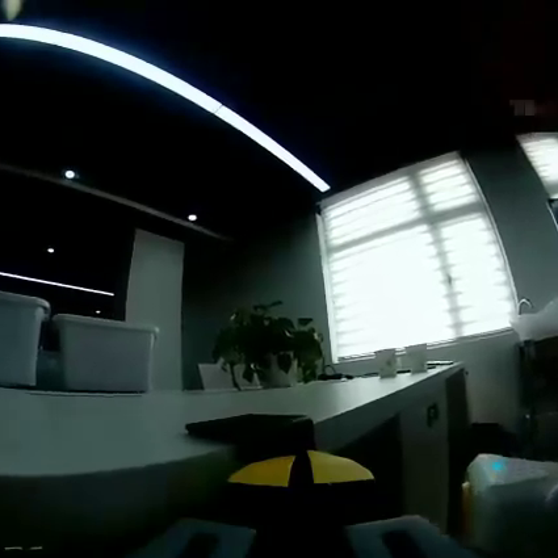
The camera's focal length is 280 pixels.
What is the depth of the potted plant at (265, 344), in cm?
106.2
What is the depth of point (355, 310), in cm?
264.5
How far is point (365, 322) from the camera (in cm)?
255.1
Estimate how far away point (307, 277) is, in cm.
301.7
